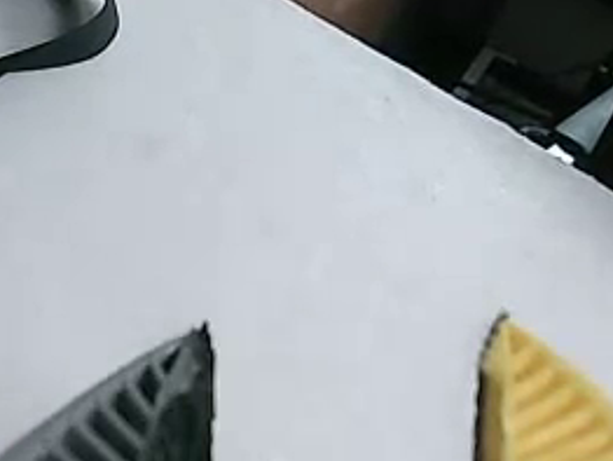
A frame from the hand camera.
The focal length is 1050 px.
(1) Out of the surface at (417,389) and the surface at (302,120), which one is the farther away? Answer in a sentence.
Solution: It would be the surface at (302,120).
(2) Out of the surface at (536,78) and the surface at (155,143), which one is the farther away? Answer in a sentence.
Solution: It would be the surface at (536,78).
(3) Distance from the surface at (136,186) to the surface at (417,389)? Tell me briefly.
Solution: ~11.7 cm
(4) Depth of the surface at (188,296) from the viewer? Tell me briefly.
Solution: Close to 32.8 cm.
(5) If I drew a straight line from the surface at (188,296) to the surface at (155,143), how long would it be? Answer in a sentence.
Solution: My estimate is 7.9 cm.
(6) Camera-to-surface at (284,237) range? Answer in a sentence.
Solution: It's about 36.9 cm away.
